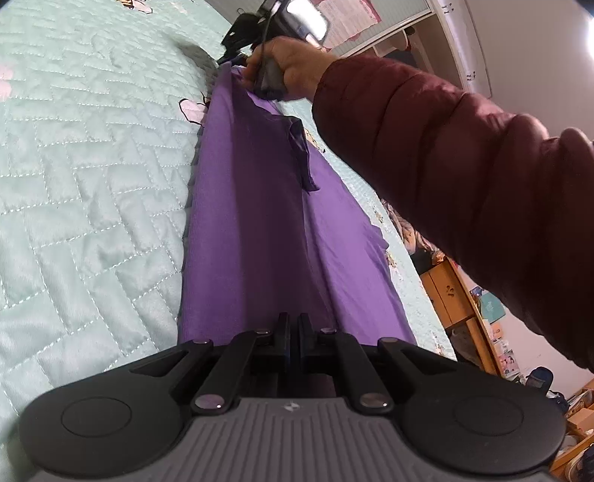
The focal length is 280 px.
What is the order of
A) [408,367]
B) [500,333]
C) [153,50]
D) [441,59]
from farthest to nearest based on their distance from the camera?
[441,59] > [500,333] > [153,50] > [408,367]

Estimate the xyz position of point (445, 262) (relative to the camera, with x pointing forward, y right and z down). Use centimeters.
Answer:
(164.5, 98.3, 13.4)

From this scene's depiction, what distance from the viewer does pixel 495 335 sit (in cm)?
160.4

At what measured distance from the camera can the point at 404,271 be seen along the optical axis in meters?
0.814

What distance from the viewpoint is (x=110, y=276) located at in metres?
0.084

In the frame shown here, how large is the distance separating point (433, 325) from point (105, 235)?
884 millimetres

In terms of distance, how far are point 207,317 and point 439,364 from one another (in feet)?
0.297

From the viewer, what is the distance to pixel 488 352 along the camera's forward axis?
1221mm

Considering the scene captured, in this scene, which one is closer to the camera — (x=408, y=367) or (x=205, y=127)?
(x=408, y=367)

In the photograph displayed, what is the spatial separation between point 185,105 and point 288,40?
0.155 m

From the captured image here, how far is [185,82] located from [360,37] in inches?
93.41

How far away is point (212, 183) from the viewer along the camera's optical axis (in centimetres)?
16.1

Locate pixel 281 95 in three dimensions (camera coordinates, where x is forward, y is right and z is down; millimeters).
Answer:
(291, -18, -169)

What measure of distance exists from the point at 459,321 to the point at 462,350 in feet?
0.632

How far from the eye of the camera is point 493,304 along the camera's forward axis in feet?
5.624

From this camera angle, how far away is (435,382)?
0.197 ft

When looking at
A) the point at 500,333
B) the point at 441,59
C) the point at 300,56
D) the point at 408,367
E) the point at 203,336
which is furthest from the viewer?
the point at 441,59

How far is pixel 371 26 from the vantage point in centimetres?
176.8

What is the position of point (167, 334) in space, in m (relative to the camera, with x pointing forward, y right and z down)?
(0.095, -0.050, 0.036)

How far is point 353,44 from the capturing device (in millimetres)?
1895

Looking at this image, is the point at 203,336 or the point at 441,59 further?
the point at 441,59

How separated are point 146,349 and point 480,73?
3492 mm

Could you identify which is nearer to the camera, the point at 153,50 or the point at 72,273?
the point at 72,273
